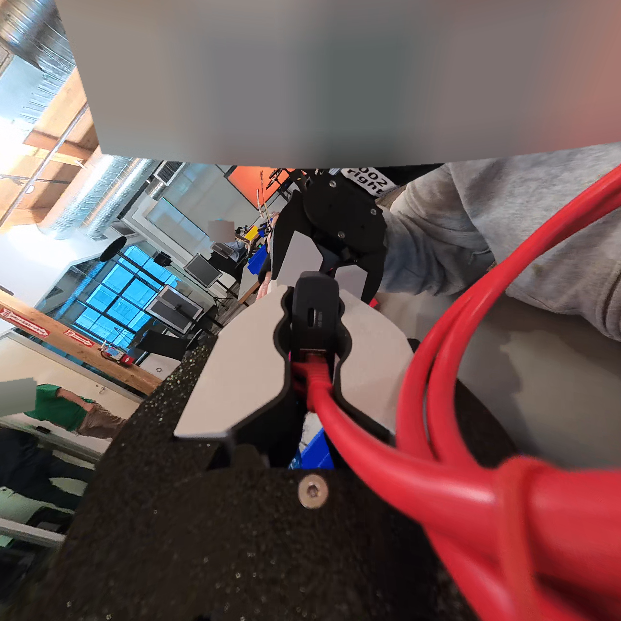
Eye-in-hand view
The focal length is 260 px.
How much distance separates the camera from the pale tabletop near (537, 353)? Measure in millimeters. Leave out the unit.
282
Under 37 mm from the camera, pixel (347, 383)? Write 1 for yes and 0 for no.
0
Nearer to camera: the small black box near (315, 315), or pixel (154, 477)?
pixel (154, 477)
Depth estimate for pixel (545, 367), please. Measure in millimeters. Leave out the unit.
268
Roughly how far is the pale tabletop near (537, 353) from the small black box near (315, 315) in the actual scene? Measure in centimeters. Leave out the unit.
30.5
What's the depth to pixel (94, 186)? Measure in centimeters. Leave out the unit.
386.9
